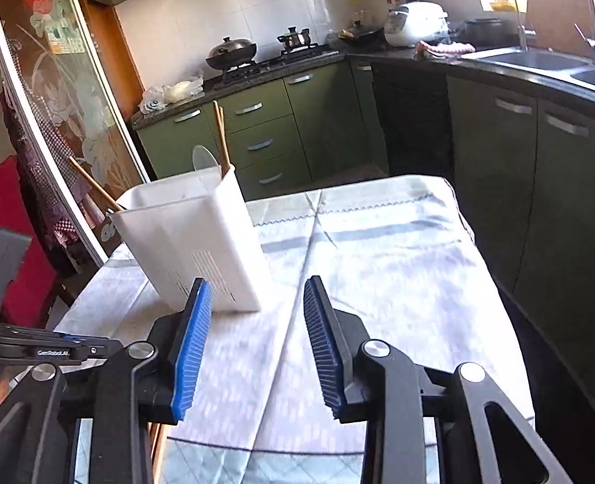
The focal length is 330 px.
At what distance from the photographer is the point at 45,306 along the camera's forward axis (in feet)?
3.36

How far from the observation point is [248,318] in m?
0.36

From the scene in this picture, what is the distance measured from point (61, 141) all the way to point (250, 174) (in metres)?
1.15

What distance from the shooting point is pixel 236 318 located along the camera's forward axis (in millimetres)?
365

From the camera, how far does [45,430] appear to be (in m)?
0.04

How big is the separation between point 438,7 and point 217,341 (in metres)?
1.67

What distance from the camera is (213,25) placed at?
1.79 m

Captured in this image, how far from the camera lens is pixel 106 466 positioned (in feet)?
0.14

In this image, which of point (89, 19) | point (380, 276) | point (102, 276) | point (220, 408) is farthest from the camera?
point (89, 19)

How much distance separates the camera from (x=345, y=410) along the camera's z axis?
73 mm

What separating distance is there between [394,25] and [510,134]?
0.91 meters

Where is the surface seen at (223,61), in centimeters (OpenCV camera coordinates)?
(-40.8, -104.3, 166.3)

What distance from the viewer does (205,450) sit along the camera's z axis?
0.24 m

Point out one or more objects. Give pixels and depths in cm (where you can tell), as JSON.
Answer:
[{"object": "holder", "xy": [192, 241], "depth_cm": 30.9}, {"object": "pale spoon", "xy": [203, 156]}, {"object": "glass sliding door", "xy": [43, 71]}]

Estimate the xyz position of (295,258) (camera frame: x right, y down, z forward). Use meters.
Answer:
(-0.002, 0.021, 0.428)

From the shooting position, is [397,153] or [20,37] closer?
[20,37]

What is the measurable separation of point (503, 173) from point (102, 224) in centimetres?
138.2
